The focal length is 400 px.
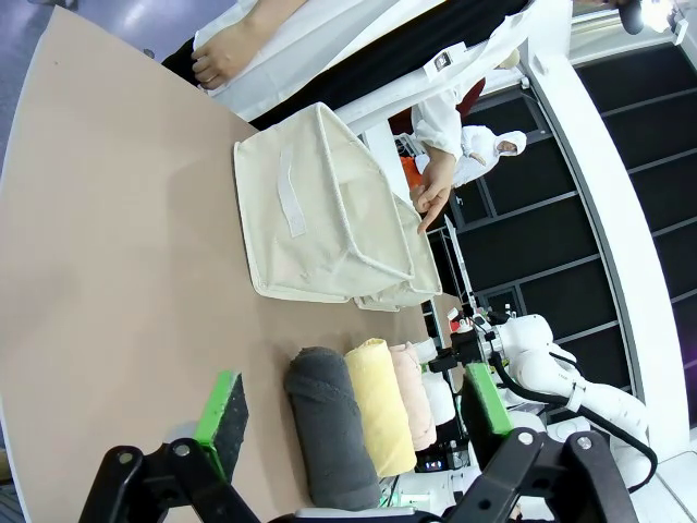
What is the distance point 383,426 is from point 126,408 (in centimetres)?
40.2

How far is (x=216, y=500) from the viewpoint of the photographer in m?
0.081

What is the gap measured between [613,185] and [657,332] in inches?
72.50

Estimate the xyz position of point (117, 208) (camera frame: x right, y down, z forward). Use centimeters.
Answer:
(-20.1, -5.2, 30.3)

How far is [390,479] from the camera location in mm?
973

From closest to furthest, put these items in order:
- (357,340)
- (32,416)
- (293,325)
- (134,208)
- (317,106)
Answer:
1. (32,416)
2. (134,208)
3. (317,106)
4. (293,325)
5. (357,340)

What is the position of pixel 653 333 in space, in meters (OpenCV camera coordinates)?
(3.619, 0.774, 3.612)

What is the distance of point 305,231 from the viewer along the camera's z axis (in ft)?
1.456

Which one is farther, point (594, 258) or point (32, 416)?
point (594, 258)

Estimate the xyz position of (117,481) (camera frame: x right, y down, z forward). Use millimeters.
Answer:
(-60, 56, 80)

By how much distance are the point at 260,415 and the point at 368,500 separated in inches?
6.20

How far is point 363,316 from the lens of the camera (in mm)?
764

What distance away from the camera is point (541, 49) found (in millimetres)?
3964

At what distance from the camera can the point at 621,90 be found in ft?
12.690

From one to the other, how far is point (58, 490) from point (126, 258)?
0.646 feet

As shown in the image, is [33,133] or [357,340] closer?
[33,133]

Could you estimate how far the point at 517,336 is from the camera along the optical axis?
863 mm

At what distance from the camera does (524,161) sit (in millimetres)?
4420

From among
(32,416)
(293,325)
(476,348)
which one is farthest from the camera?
(476,348)

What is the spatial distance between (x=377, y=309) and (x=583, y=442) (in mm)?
757

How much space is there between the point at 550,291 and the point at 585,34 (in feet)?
11.230

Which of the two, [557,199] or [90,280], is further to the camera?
[557,199]

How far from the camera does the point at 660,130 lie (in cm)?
367.5
